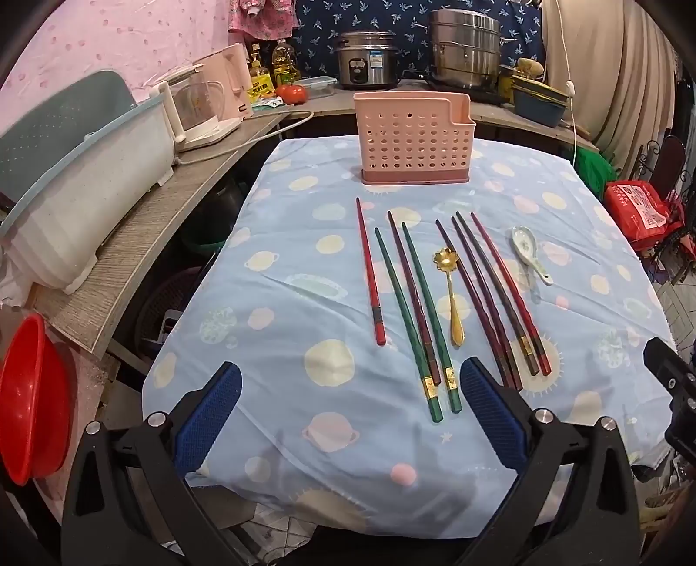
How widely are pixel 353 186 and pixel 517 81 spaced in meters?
0.768

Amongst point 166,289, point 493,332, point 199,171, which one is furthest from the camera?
point 166,289

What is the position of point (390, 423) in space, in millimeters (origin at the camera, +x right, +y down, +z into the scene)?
(33, 112, 191)

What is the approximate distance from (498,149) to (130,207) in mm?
771

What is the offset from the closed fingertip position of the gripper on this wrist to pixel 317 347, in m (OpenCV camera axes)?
(-0.029, 0.025, 0.113)

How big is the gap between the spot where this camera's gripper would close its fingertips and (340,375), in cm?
10.3

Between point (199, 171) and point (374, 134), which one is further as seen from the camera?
point (199, 171)

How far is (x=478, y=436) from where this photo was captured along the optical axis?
171 mm

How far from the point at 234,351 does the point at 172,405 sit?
0.315 ft

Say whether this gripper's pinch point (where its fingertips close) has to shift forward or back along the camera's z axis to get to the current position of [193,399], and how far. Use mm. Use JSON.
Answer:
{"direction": "back", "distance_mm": 55}

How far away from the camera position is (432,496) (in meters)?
0.145

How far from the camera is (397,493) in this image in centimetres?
15.1

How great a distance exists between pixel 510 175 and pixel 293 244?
1.361ft

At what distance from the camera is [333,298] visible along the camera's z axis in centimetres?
27.7

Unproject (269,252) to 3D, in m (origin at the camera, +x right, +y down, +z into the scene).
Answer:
(-0.102, -0.039, 0.335)

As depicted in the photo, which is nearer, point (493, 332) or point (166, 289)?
point (493, 332)

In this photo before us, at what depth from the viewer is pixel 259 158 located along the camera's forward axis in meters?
0.682

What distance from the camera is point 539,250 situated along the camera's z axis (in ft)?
0.946

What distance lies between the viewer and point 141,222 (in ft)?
1.087

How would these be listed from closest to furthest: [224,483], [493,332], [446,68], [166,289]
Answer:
1. [224,483]
2. [493,332]
3. [166,289]
4. [446,68]

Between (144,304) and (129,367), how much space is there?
34.0 centimetres

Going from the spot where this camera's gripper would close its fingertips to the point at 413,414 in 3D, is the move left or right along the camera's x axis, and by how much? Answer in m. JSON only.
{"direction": "right", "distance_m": 0.052}

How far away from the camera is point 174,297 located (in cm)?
59.7

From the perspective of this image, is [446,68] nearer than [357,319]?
No

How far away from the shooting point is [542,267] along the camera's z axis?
0.872ft

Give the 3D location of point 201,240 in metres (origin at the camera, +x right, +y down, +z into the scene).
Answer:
(-0.401, -0.115, 0.648)

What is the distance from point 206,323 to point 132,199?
0.967ft
